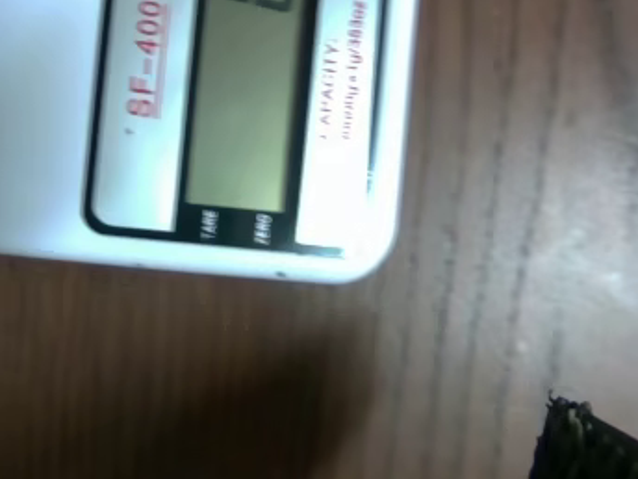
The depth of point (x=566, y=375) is 14.7 cm.
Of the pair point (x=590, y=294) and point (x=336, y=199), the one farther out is point (x=590, y=294).
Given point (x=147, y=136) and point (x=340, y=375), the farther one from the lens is point (x=340, y=375).
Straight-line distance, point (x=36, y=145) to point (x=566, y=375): 12.7 cm.
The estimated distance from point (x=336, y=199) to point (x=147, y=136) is 4.0 cm.
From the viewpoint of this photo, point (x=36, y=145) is 10.9 cm away.
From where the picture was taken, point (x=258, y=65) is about 11.9 cm away.
